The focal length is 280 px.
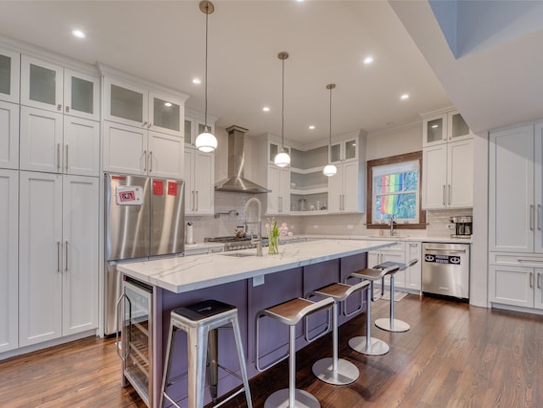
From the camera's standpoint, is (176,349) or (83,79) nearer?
(176,349)

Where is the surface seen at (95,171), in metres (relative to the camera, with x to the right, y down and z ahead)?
(-1.87, -0.35, 2.87)

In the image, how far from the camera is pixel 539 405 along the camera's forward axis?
6.05 feet

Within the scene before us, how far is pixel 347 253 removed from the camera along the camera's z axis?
2.47 m

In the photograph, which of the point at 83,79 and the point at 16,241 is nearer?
the point at 16,241

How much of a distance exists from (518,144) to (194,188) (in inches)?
172

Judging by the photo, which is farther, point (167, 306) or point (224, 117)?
point (224, 117)

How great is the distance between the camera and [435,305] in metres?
3.88

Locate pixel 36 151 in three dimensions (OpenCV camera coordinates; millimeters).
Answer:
(-2231, -499, 2549)

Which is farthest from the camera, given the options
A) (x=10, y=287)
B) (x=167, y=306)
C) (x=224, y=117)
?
(x=224, y=117)

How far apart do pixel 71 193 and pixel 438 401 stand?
3.55 meters

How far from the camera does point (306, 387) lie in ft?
6.63

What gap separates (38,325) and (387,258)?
4.67 meters

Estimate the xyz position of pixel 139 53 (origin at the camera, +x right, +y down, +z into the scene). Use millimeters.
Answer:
(-1309, -1496, 2691)

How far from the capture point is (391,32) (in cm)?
244

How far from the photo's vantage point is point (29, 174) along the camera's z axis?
2503 mm

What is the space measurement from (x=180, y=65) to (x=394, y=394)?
138 inches

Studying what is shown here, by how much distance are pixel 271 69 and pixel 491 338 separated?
3.60 metres

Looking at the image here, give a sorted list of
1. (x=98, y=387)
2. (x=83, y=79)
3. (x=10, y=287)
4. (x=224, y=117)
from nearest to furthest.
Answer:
(x=98, y=387), (x=10, y=287), (x=83, y=79), (x=224, y=117)

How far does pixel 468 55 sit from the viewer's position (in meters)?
2.12

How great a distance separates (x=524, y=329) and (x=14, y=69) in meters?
5.74

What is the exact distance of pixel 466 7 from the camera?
2.16 m

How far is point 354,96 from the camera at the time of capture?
3.74 meters
